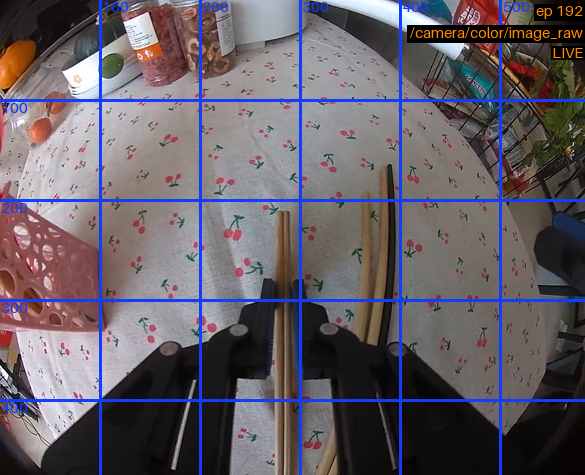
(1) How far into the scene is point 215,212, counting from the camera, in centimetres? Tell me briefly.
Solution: Depth: 14.7 centimeters.
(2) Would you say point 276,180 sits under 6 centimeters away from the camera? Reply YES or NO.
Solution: NO
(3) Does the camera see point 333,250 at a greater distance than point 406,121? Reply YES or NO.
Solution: NO
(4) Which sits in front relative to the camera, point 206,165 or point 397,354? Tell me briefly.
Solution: Point 397,354 is closer to the camera.
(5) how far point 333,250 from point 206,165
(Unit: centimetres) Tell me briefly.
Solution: 11.2 centimeters
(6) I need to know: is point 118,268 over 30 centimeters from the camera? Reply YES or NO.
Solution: NO
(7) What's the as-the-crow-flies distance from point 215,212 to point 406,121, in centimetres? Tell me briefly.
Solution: It comes to 20.4 centimeters.
